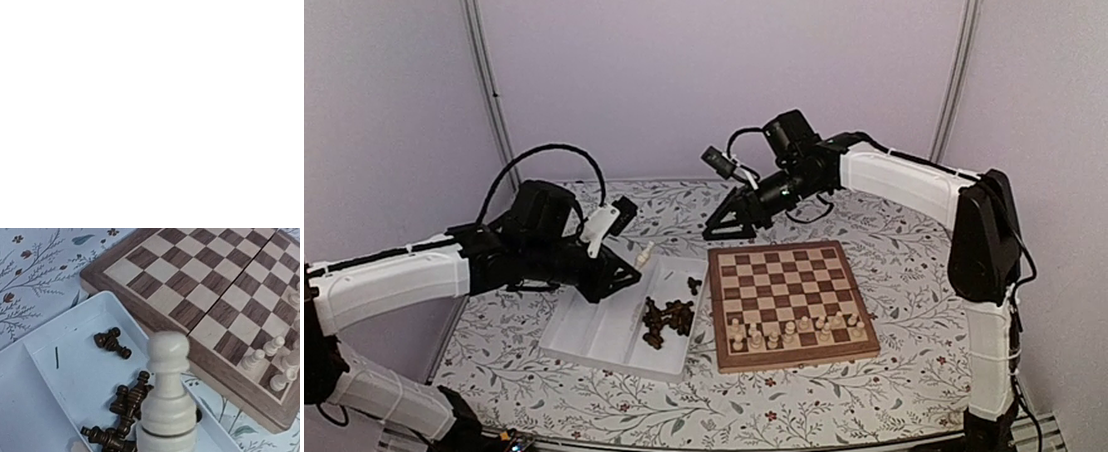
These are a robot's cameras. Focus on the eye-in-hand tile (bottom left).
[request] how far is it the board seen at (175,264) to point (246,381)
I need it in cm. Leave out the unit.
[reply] 15.9
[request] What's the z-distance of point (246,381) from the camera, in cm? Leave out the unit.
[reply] 26.4
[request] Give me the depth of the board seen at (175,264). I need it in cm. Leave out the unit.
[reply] 32.5
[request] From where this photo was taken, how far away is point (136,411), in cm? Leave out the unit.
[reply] 25.1
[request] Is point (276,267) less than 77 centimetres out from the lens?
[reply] yes
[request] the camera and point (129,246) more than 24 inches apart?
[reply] no
